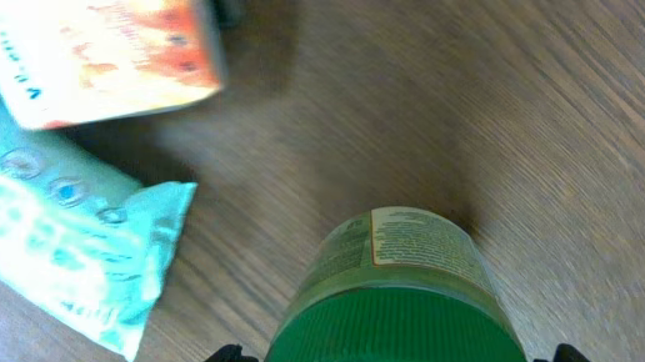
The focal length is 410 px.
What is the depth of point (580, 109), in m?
0.154
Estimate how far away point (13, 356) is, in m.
0.203
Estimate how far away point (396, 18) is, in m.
0.155
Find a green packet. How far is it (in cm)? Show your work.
Pixel: (80, 230)
Endpoints: (23, 295), (87, 154)
Apparent span = √((87 - 23)² + (295 - 154)²) = 155 px
Actual span ≈ 6.0 cm
Depth = focal length × actual span / apparent span = 410 × 6.0 / 155 = 15.9 cm
